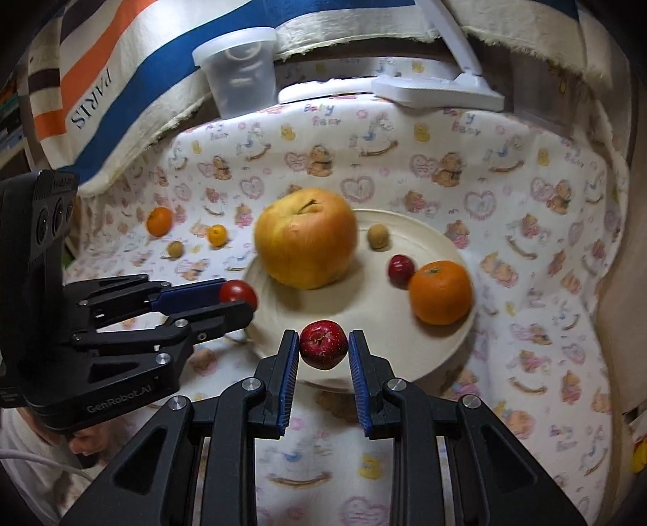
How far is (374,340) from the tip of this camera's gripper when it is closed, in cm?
6.0

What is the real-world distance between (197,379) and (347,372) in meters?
0.119

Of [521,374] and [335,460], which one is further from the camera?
[521,374]

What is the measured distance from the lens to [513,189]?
0.180m

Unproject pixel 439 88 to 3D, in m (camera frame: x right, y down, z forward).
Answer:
(0.096, -0.152, 0.146)

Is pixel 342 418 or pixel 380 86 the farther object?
pixel 380 86

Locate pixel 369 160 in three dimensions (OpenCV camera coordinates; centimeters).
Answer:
(4.5, -10.9, 22.1)

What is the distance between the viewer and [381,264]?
0.225 meters

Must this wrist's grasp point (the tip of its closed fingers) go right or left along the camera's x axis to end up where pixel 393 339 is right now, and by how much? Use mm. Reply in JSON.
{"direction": "right", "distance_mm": 50}

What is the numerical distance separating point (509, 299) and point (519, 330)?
39mm

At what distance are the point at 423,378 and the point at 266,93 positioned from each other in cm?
31.8

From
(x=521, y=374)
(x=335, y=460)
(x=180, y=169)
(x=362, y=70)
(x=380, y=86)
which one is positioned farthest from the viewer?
(x=180, y=169)

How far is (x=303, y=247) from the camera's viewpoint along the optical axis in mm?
165

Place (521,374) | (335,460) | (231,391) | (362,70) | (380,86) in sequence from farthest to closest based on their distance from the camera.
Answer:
(362,70) → (380,86) → (521,374) → (335,460) → (231,391)

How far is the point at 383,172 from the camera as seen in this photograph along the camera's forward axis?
0.224 metres

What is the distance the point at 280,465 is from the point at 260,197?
27.8 centimetres

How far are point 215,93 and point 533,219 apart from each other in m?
0.376

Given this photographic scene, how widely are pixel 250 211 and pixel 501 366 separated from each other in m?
0.320

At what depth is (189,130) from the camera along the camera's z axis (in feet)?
0.819

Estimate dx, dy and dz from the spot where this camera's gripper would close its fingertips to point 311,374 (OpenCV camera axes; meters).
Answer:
(-0.009, 0.027, 0.017)

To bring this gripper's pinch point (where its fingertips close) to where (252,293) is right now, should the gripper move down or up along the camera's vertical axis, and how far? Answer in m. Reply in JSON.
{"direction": "up", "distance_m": 0.023}

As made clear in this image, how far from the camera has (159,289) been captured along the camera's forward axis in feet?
0.457

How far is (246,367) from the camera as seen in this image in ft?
0.569

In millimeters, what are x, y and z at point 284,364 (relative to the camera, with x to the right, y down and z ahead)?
(-15, 35, 89)

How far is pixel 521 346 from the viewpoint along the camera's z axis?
0.161 metres

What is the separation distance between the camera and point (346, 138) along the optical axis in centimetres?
21.0

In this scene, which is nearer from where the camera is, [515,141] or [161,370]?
[161,370]
